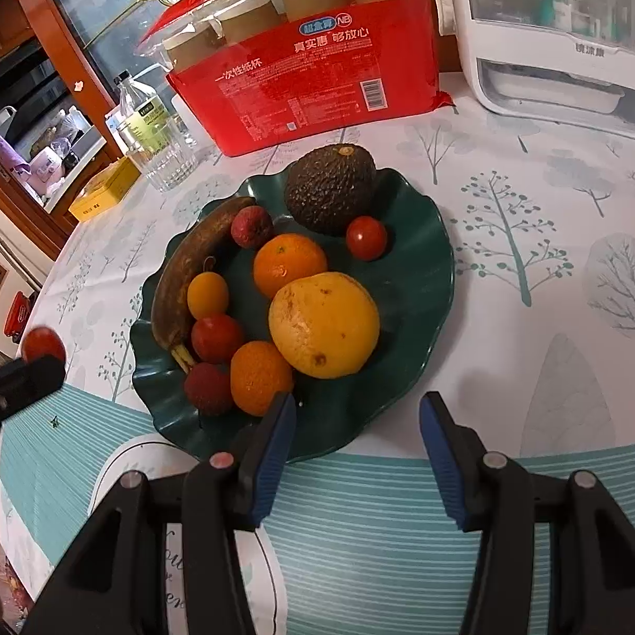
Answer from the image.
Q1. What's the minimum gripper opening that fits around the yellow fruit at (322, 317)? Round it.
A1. 5 centimetres

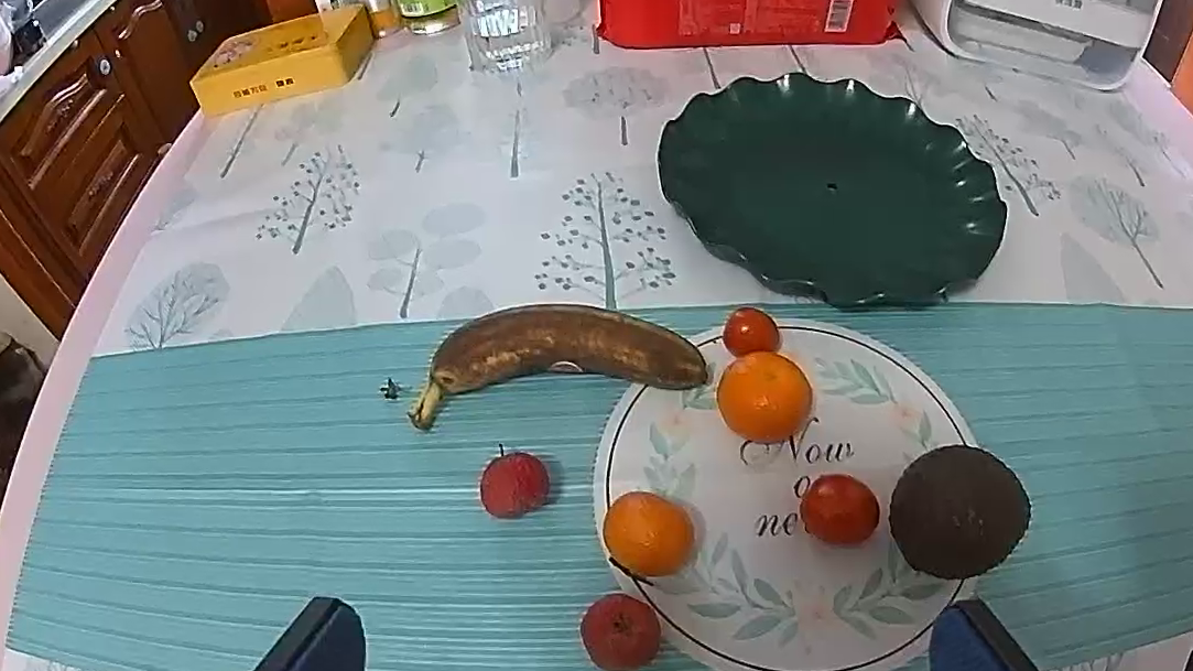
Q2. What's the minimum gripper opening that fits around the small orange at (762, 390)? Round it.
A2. 5 centimetres

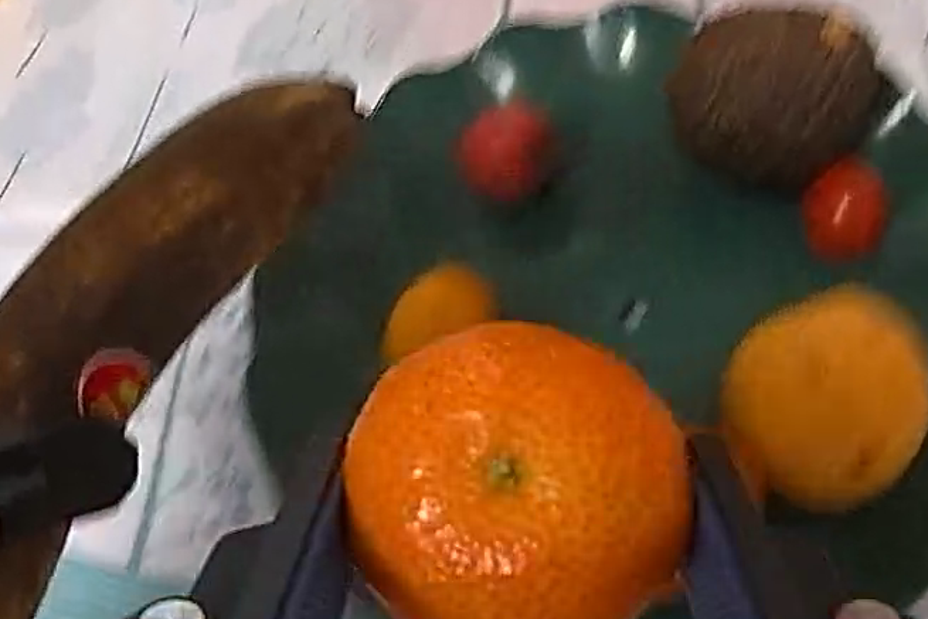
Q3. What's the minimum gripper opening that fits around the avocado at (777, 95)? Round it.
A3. 6 centimetres

